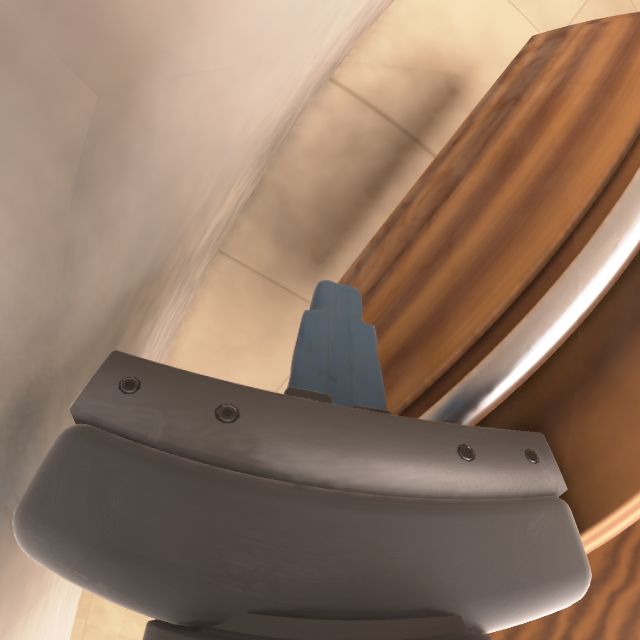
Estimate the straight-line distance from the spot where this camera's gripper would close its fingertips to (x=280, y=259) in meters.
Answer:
0.407

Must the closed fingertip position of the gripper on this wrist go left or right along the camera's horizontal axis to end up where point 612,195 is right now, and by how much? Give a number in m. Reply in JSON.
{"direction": "right", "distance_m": 0.122}

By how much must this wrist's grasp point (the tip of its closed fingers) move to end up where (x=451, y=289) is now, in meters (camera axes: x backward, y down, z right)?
(-0.019, -0.008, 0.066)

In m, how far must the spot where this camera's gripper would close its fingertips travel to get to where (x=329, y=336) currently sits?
0.046

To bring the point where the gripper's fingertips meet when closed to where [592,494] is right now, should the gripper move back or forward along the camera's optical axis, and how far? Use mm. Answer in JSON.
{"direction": "back", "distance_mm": 89}

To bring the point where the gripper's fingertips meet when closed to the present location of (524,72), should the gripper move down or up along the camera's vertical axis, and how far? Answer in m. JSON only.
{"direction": "up", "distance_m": 0.217}

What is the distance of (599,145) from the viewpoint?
103 mm

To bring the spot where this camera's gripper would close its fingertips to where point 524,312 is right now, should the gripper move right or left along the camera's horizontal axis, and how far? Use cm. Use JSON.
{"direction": "right", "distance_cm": 8.2}

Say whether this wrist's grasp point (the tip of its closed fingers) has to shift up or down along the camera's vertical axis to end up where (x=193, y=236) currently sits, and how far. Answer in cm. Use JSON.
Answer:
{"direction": "up", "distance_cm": 4.1}

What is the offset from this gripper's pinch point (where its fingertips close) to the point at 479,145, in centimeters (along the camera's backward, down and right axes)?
(-7.0, -13.5, 12.5)

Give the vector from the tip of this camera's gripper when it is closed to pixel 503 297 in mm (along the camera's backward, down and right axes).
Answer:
(19, -2, 77)

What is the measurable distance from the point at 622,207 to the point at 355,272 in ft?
0.891

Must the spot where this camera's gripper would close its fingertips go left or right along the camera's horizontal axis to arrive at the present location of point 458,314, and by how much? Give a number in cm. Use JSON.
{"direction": "right", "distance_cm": 6.4}

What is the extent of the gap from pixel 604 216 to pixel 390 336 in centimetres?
14.3

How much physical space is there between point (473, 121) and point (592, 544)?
1.083ft

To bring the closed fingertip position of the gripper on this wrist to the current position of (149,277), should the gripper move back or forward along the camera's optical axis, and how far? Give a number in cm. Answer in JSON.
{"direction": "back", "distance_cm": 2.6}

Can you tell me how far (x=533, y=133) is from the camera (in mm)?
156

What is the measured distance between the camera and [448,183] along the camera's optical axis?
243 mm

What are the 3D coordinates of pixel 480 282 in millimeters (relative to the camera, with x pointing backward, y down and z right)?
(-152, -19, 81)

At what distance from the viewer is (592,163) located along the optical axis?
0.348 feet
